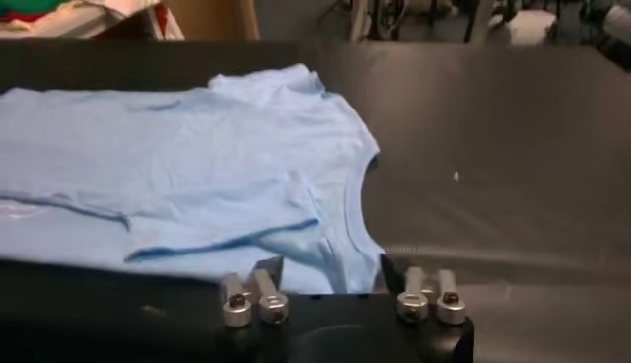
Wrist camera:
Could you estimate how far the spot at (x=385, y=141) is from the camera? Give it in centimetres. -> 45.8
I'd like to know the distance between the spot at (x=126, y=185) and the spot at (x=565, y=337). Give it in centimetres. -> 46.9
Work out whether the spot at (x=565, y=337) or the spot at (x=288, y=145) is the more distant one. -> spot at (x=288, y=145)
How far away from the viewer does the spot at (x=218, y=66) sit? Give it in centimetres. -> 67.1
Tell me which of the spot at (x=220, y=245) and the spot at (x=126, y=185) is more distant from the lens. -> spot at (x=126, y=185)
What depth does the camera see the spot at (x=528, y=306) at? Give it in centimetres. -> 27.4
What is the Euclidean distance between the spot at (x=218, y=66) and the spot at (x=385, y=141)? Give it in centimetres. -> 41.4
